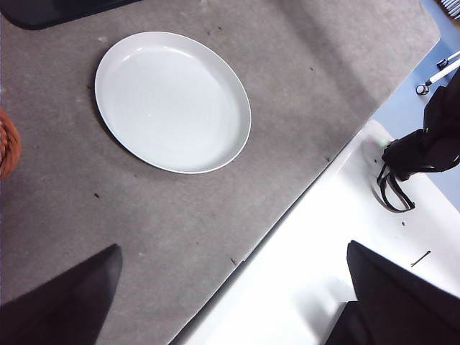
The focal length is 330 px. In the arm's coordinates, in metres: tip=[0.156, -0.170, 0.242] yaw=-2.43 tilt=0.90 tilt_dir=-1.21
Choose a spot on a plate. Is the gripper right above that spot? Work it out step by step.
Plate: at (172, 100)
Spot straight below the gripper: (142, 305)
Gap right in the picture ~ 0.004 m
Gap up in the picture ~ 0.229 m
Picture right, in the arm's axes = (cos(yaw), sin(yaw)) = (cos(-2.43), sin(-2.43)) = (-0.757, -0.653)
Picture up, in the arm's axes = (-sin(yaw), cos(yaw)) = (0.653, -0.757)
Move = gap right * picture right + gap up * picture up = 0.004 * (-0.757, -0.653) + 0.229 * (0.653, -0.757) = (0.147, -0.176) m
Target = tip + move = (0.156, -0.170) + (0.147, -0.176) = (0.303, -0.346) m
Length of the move = sqrt(0.147**2 + (-0.176)**2) = 0.229 m
Lined up (within 0.02 m)? 0.229 >= 0.02, so no
